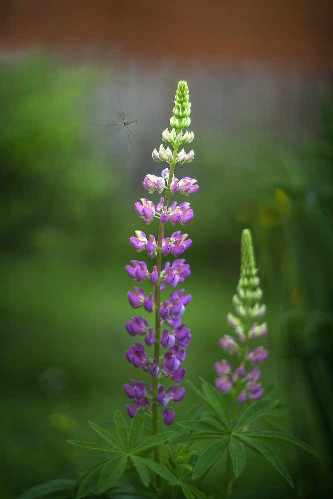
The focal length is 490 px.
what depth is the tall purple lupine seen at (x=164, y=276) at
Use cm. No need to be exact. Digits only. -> 41
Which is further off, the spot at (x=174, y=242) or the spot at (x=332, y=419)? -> spot at (x=332, y=419)
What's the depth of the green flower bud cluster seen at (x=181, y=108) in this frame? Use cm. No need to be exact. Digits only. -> 39
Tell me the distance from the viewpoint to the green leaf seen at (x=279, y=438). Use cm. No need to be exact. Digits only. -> 44
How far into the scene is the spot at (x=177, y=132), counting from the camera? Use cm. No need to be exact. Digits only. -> 40
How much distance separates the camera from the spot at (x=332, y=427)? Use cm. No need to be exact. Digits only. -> 65
